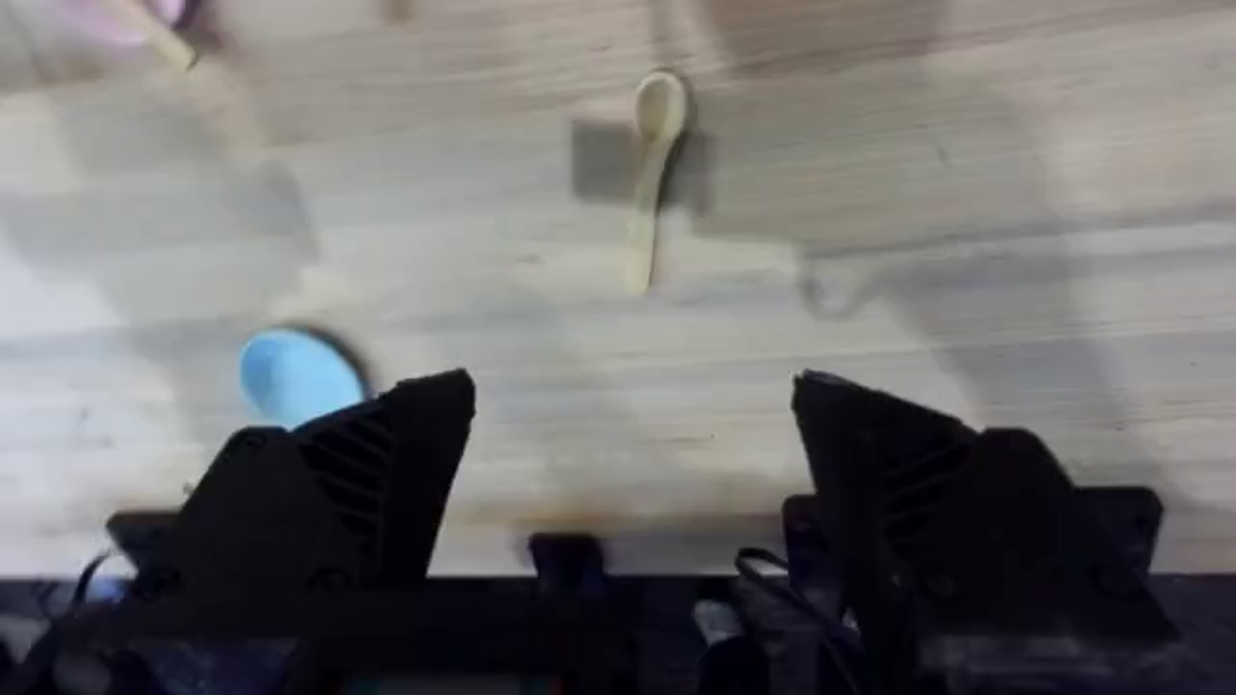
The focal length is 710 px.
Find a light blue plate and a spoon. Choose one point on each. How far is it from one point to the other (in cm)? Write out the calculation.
Light blue plate: pixel (298, 375), depth ≈ 43.1 cm
Spoon: pixel (663, 99), depth ≈ 31.8 cm
Difference in the image plane ≈ 25.3 cm
Depth difference = 43.1 - 31.8 = 11.3 cm
Total distance = √(difference in the image plane² + depth difference²) = √(25.3² + 11.3²) = 27.7 cm
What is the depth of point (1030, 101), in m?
0.297
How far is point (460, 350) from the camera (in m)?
0.409
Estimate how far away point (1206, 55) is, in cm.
27.9
